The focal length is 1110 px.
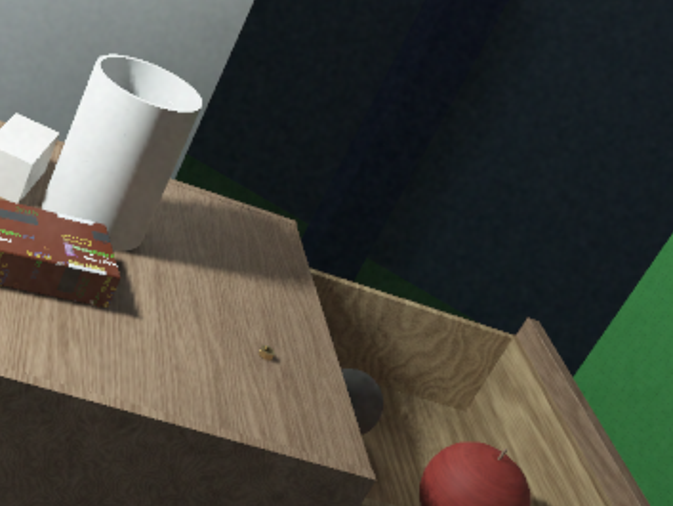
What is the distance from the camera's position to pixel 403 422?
39.49 inches

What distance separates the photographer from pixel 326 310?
0.988 meters

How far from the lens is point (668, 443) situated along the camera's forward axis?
1803mm

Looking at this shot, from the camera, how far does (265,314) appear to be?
2.619 feet

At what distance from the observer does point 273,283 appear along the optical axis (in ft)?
2.770

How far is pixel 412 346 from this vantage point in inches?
40.33
